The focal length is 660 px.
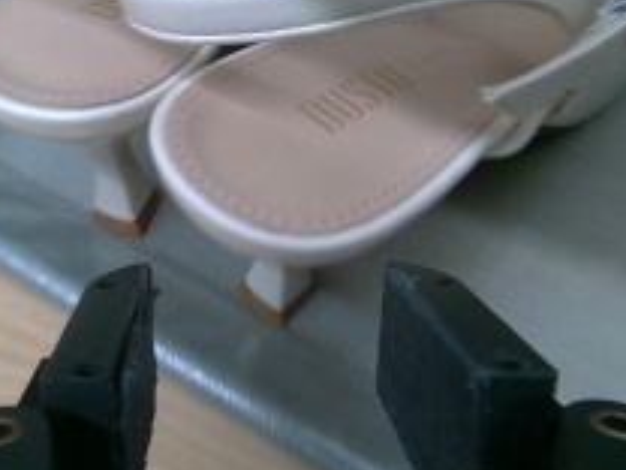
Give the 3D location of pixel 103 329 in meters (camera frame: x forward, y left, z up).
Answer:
(0.081, 0.027, -0.012)

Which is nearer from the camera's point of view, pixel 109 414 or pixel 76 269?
pixel 109 414

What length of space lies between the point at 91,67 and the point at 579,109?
136mm

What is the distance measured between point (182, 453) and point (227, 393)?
0.02m

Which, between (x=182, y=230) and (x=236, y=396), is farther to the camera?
(x=182, y=230)

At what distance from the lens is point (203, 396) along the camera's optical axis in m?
0.16

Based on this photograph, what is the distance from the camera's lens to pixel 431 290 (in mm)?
95

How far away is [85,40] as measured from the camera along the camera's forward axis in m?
0.14

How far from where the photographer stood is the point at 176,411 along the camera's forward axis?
0.534 ft

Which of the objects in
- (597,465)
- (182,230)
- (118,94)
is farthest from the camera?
(182,230)

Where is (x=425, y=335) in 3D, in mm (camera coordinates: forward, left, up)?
(89, -15, -13)

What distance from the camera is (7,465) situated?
5.9 centimetres

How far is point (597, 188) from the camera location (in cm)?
20.0

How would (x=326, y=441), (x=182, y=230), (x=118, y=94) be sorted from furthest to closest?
(x=182, y=230) > (x=326, y=441) > (x=118, y=94)

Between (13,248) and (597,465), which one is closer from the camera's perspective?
(597,465)

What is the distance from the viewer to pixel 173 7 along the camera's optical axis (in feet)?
0.46

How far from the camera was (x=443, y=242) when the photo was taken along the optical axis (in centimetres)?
18.9

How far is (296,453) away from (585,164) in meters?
0.12

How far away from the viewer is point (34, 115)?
12.5cm

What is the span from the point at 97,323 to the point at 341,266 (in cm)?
10.8

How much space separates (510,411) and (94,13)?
124 mm

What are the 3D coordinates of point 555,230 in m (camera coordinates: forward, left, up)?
(0.193, -0.066, 0.001)
